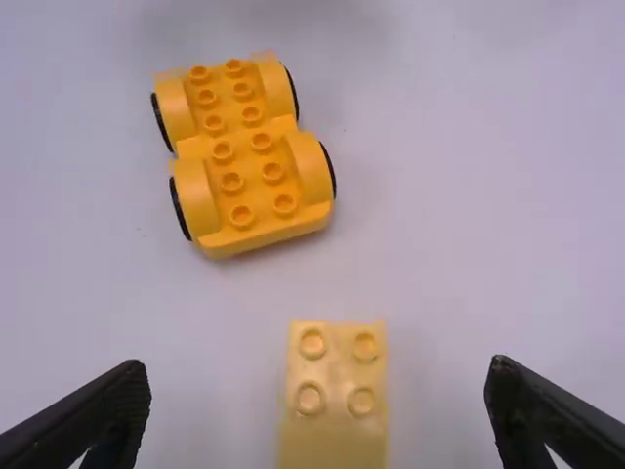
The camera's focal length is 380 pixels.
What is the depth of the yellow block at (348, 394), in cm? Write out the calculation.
True size ≈ 2.9 cm
Endpoints: (286, 394), (386, 394)
Apparent size = 386 − 286 = 100 px
Distance from the camera = focal length × true size ÷ apparent size = 380 × 2.9 ÷ 100 = 11.0 cm
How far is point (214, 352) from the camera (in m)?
0.14
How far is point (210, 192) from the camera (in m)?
0.14
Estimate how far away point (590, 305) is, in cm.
15.2
